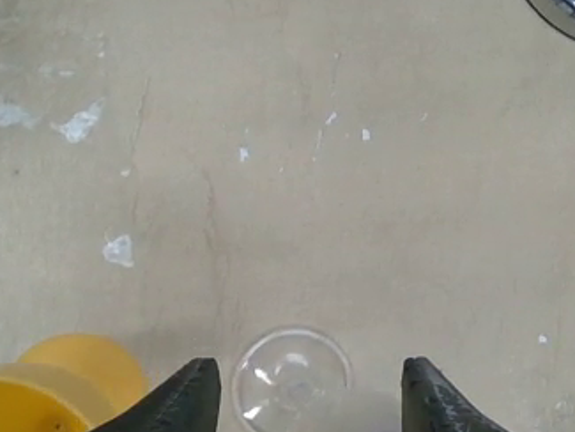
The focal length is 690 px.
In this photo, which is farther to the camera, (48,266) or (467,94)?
(467,94)

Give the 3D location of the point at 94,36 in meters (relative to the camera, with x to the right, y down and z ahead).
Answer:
(-0.102, -0.095, 0.383)

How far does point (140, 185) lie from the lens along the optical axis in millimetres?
381

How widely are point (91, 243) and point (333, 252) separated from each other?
0.132 meters

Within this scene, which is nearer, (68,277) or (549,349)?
(68,277)

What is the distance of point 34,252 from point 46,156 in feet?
0.166

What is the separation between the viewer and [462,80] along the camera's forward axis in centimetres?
41.0

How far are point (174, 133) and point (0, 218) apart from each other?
100 mm

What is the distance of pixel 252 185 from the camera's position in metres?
0.389

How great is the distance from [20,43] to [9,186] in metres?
0.075

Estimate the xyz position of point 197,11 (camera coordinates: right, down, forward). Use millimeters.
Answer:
(-49, -112, 391)

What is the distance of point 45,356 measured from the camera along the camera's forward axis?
14.19 inches

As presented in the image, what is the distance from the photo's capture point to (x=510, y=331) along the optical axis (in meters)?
0.405

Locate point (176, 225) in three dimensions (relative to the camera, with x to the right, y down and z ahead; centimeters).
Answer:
(-6.0, 0.6, 38.2)

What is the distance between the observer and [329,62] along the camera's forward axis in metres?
0.400

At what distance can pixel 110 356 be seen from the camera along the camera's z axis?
0.368 meters

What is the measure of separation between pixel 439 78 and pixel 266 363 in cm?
19.5

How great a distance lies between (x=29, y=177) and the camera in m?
0.374

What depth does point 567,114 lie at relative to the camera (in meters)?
0.419

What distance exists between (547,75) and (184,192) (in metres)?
0.232

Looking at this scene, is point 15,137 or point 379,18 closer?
point 15,137
